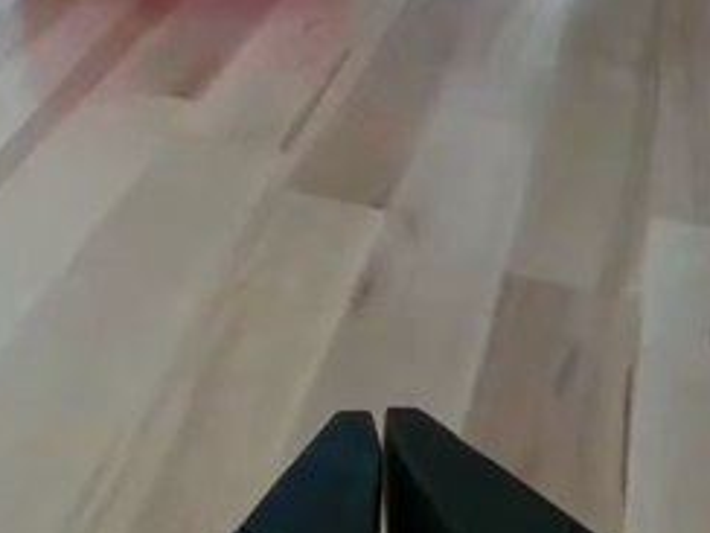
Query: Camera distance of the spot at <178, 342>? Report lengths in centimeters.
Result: 27.7 centimeters
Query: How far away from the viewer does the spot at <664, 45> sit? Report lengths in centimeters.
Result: 44.1 centimeters
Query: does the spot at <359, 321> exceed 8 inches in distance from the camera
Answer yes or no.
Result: yes
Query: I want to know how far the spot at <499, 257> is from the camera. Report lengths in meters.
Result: 0.316 meters
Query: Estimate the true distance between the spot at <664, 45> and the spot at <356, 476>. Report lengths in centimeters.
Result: 40.1 centimeters
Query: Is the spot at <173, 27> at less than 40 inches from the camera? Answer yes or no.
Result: yes
